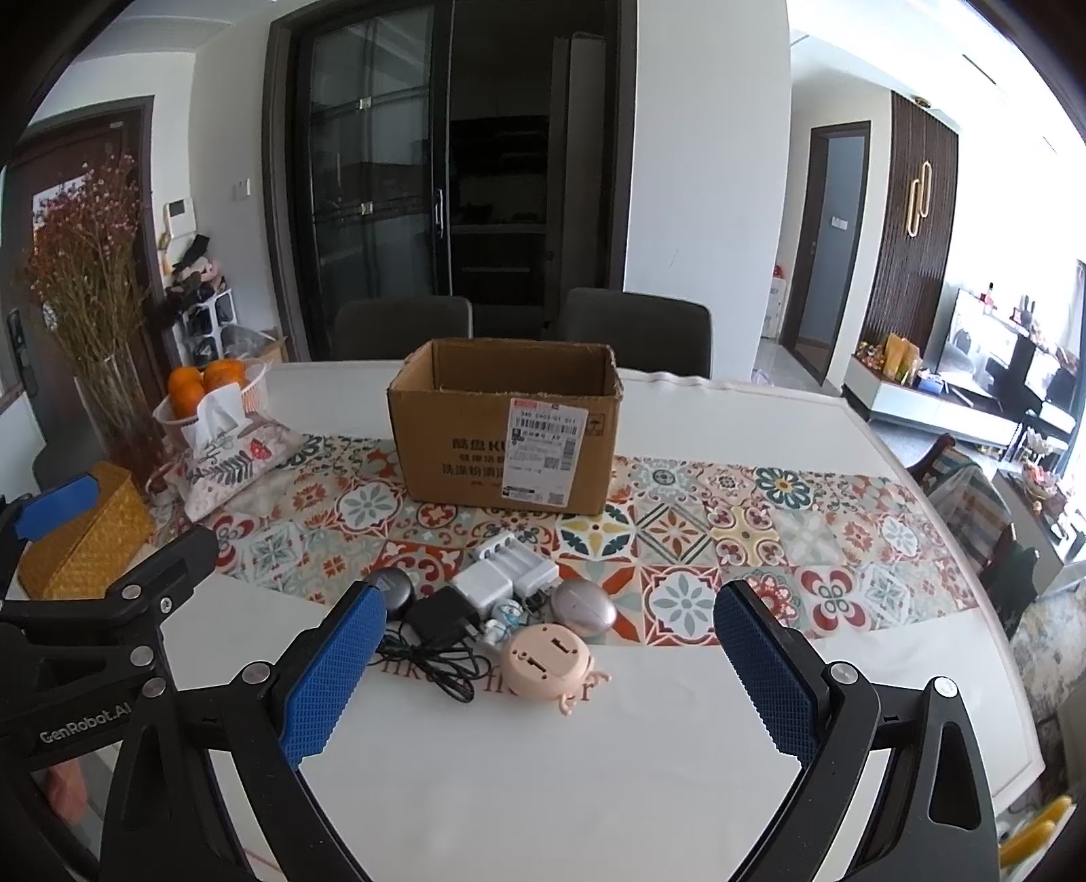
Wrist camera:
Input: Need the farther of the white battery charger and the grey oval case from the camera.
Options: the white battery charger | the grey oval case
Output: the white battery charger
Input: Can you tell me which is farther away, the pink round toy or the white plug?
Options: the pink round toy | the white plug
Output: the white plug
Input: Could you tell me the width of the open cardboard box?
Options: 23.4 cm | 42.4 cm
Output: 23.4 cm
